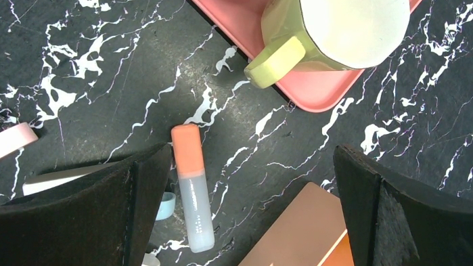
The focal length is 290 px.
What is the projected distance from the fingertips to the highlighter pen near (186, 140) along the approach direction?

2.5 in.

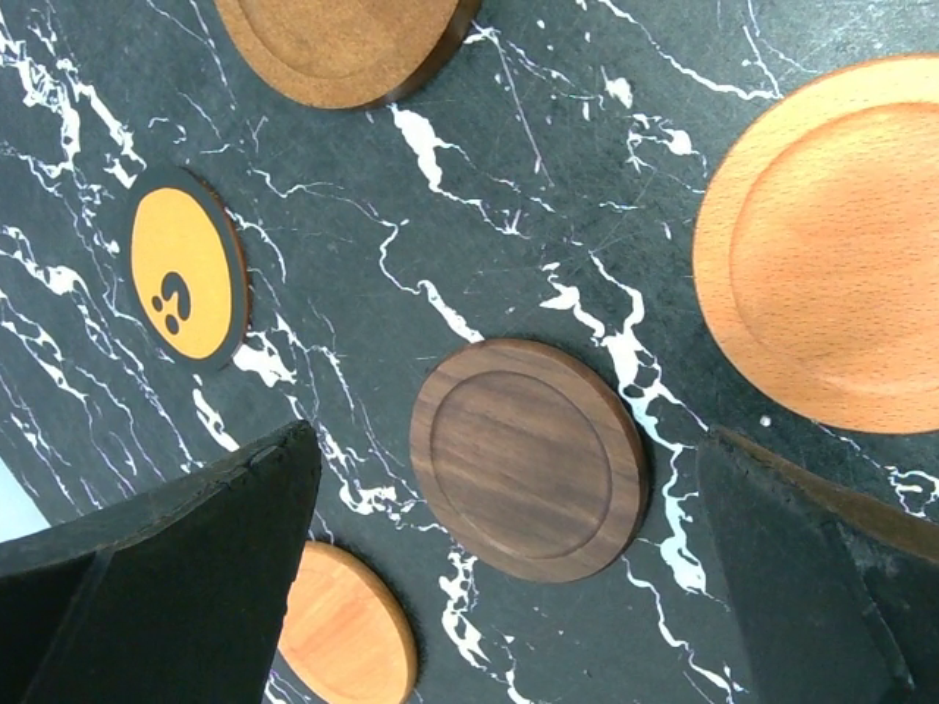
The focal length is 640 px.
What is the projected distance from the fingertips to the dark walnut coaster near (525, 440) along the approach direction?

1.3 in.

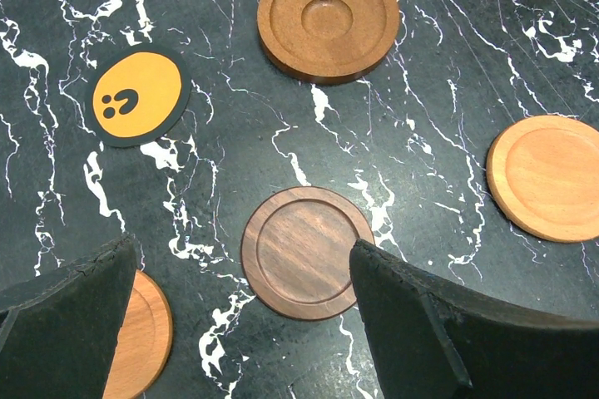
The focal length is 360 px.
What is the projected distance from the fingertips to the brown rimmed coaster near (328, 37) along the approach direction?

7.7 in.

